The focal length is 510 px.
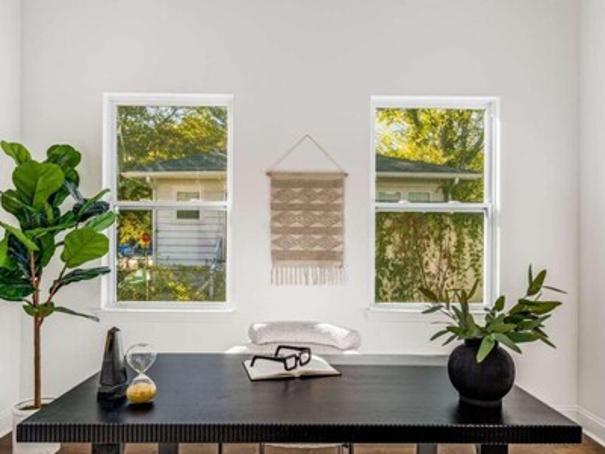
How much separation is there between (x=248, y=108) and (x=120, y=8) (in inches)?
44.4

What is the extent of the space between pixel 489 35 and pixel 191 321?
2.87 m

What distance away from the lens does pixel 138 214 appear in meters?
3.69

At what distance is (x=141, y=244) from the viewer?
12.1ft

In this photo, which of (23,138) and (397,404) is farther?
(23,138)

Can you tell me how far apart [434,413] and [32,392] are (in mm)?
3123

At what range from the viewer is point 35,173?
2.82m

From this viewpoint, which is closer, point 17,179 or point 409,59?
point 17,179

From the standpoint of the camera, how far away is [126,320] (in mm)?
3519

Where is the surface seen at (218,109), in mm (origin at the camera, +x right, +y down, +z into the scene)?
(-600, -834, 3688)

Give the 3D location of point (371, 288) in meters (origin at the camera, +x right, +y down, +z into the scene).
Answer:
(0.48, 0.43, 3.57)

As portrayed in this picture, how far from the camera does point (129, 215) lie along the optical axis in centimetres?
369

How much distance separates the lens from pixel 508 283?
3.55 metres

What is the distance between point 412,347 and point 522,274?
36.3 inches

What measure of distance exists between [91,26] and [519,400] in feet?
11.5

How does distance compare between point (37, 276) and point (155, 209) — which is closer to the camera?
point (37, 276)

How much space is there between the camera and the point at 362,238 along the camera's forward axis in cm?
357

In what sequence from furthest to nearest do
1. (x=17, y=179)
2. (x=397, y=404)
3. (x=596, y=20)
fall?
(x=596, y=20) → (x=17, y=179) → (x=397, y=404)

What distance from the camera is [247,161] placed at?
3574 mm

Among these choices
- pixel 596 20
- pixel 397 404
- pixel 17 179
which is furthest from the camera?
pixel 596 20

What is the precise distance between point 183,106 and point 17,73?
1135mm

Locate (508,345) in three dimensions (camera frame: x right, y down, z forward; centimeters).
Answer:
(59, 34, 146)

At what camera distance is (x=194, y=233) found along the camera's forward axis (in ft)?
12.1
